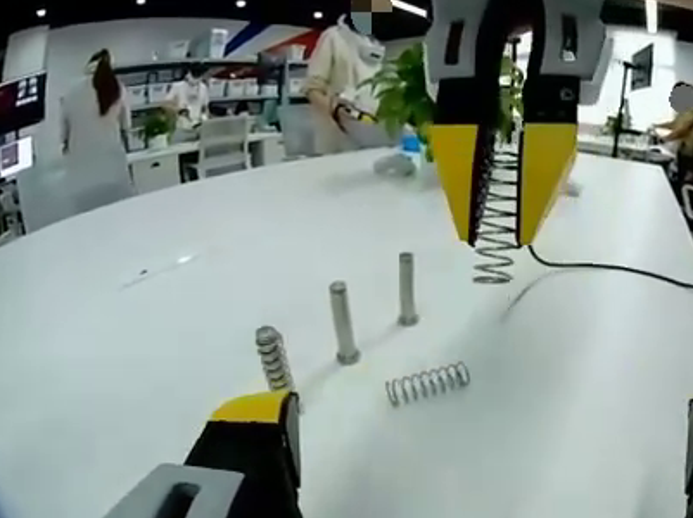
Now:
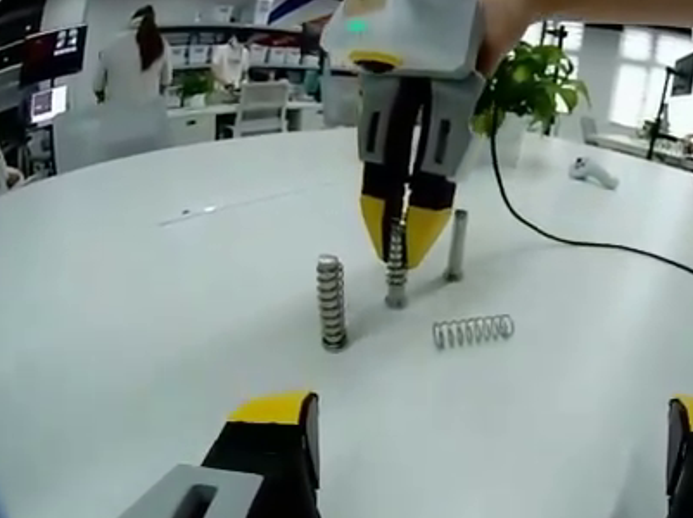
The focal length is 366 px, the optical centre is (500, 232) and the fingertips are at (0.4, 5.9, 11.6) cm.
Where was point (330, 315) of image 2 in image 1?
[274, 376]
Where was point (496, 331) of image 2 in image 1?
[452, 381]
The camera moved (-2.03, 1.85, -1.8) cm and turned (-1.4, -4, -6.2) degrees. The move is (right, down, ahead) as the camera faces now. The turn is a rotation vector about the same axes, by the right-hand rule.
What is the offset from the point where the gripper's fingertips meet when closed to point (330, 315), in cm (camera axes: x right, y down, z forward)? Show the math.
Same point in image 1: (274, 376)
Lens distortion: too large to triangulate
Estimated depth ≈ 18.5 cm
Right of the camera ≈ -9.4 cm
Down from the camera ≈ 4.6 cm
Offset = (right, down, depth) - fingertips = (-9.4, 4.6, 18.5) - (0.4, 5.9, 11.6) = (-9.8, -1.3, 6.9) cm
Is that point where the fingertips would close? no
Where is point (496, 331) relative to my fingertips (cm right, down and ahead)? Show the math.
Same point in image 1: (452, 381)
Lens distortion: too large to triangulate
Estimated depth ≈ 23.9 cm
Right of the camera ≈ -0.3 cm
Down from the camera ≈ 6.7 cm
Offset = (right, down, depth) - fingertips = (-0.3, 6.7, 23.9) - (0.4, 5.9, 11.6) = (-0.7, 0.8, 12.3) cm
Is that point where the fingertips would close? no
